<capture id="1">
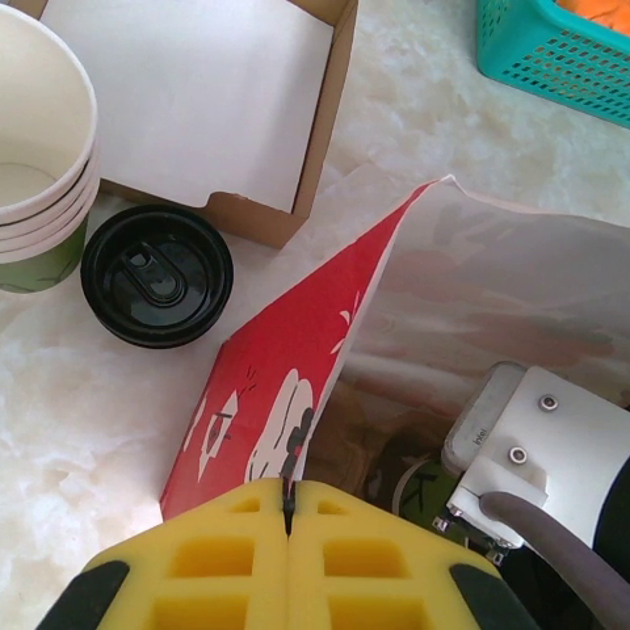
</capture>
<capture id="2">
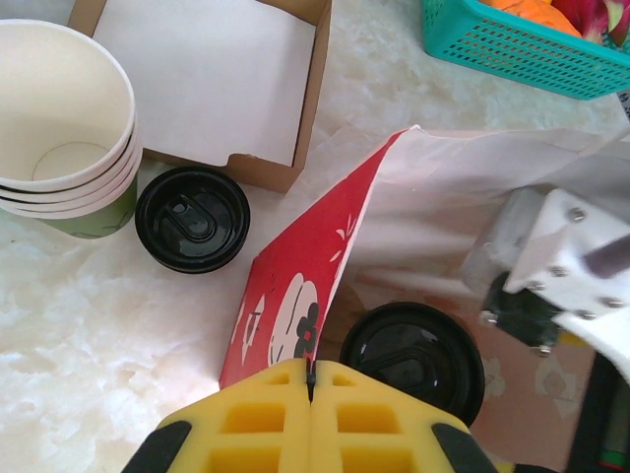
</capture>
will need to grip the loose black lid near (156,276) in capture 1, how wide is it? approximately 9.0cm
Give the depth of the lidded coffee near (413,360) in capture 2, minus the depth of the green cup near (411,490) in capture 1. -6.0cm
